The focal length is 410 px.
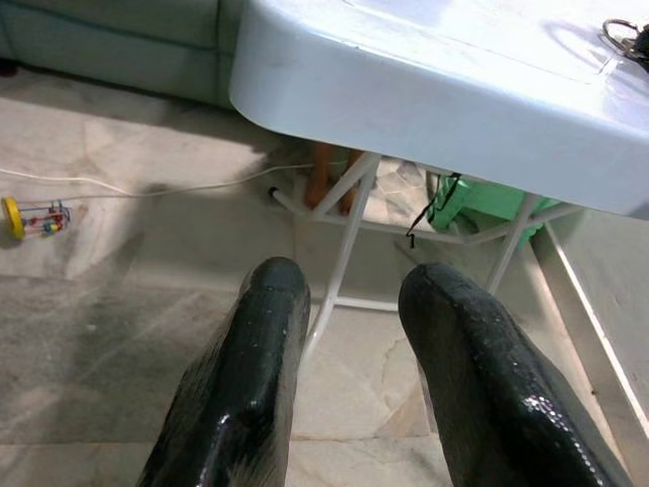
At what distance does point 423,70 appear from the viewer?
0.171m

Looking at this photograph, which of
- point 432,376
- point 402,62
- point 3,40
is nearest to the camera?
point 432,376

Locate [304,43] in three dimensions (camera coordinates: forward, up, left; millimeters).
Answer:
(159, 79, 10)

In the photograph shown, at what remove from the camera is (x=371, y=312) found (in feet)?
3.271

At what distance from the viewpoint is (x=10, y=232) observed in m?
0.856

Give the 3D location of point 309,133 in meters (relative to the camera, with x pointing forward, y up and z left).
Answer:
(0.181, 0.050, 0.009)

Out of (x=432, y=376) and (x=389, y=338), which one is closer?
(x=432, y=376)

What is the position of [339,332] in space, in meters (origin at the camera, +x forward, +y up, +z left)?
(0.942, -0.195, -0.023)

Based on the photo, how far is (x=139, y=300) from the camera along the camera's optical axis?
0.852 m

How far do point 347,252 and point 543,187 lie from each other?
0.552 m

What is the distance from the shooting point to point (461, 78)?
0.177m

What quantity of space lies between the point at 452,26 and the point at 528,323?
1.094 m

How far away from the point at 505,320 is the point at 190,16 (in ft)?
3.622

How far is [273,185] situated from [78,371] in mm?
635

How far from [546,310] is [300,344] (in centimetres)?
128.3

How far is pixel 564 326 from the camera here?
116.5 cm

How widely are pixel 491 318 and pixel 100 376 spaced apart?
85.9cm

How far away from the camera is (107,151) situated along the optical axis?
3.393 ft

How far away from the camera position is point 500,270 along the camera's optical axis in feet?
2.766

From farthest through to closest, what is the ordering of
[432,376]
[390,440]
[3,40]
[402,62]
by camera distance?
[3,40]
[390,440]
[402,62]
[432,376]

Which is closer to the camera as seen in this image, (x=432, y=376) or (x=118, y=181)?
(x=432, y=376)

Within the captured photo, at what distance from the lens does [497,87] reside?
18.2cm

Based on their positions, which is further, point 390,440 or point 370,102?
point 390,440
